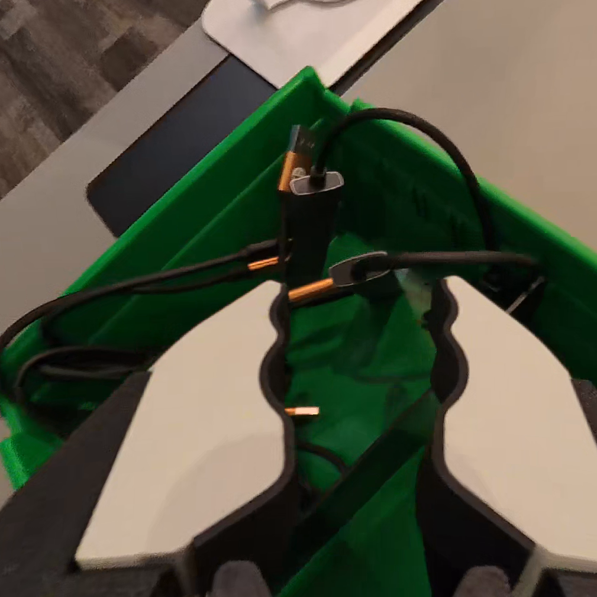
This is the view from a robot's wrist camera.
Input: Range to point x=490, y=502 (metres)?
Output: 0.064 metres
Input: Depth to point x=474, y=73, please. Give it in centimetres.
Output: 31.3 centimetres
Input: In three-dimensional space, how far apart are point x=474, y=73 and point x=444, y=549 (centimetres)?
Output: 32.3 centimetres
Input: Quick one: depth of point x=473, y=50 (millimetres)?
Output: 319 millimetres
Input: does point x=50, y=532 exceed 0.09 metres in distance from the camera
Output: no
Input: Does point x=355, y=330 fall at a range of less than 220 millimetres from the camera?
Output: no
